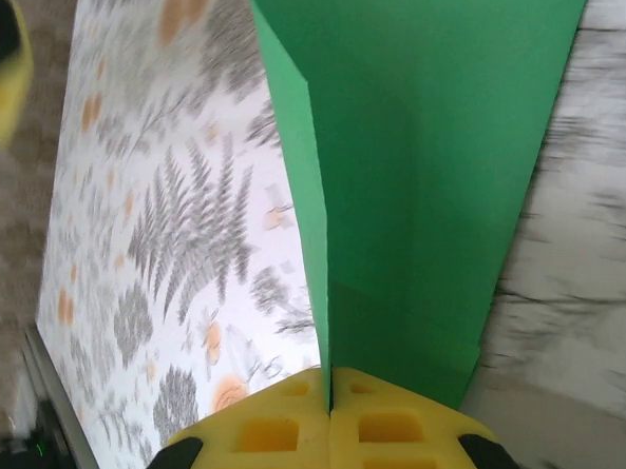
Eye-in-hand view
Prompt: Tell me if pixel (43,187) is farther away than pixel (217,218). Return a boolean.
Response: True

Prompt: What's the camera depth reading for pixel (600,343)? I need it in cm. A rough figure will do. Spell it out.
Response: Eight centimetres

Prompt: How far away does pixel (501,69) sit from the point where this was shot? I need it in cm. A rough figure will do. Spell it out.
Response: Nine centimetres

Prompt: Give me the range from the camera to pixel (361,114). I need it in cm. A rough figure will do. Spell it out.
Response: Ten centimetres

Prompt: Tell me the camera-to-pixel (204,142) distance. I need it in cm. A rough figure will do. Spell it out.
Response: Twenty-one centimetres

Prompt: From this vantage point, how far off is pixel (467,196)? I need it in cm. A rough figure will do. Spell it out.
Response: Nine centimetres

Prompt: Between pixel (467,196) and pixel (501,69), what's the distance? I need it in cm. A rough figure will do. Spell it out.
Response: Three centimetres

